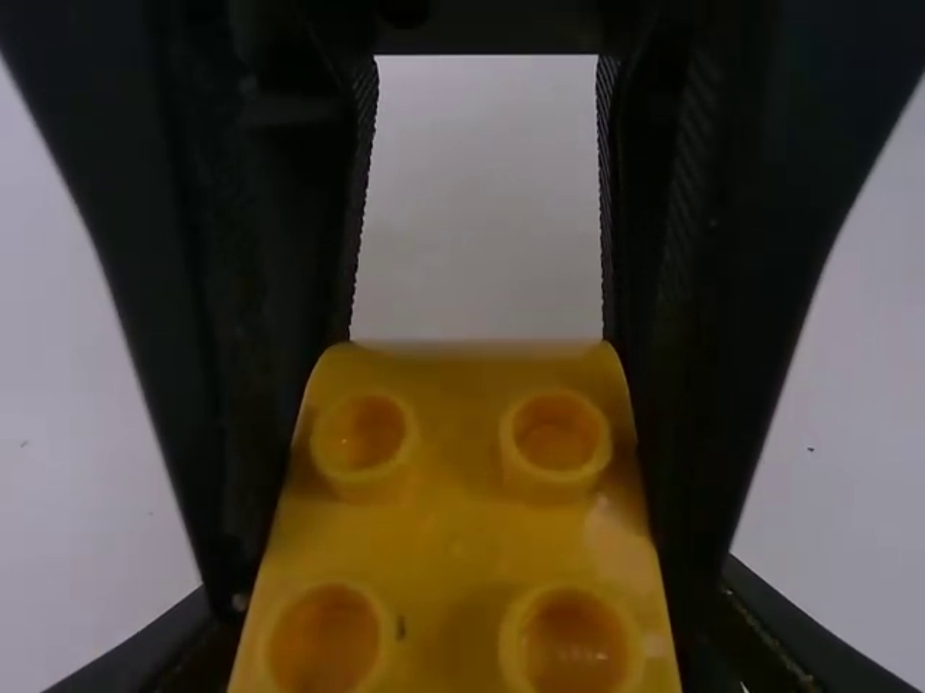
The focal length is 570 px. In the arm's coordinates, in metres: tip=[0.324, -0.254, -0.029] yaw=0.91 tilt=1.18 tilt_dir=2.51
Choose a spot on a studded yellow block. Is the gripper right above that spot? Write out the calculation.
Studded yellow block: pixel (464, 506)
Spot straight below the gripper: (477, 556)
Gap right in the picture ≈ 0.003 m
Gap up in the picture ≈ -0.013 m (measured parallel to the ground, though from here the point appears above the landing spot)
Picture right, in the arm's axes = (cos(yaw), sin(yaw)) = (cos(0.91), sin(0.91)) = (0.614, 0.790)
Picture up, in the arm's axes = (-sin(yaw), cos(yaw)) = (-0.790, 0.614)
Move = gap right · picture right + gap up · picture up = 0.003 · (0.614, 0.790) + (-0.013) · (-0.790, 0.614) = (0.012, -0.006) m
Target = tip + move = (0.324, -0.254) + (0.012, -0.006) = (0.336, -0.260) m
Distance to move = √(0.012² + (-0.006)²) = 0.013 m
Lined up (within 0.02 m)? 0.013 < 0.02, so yes
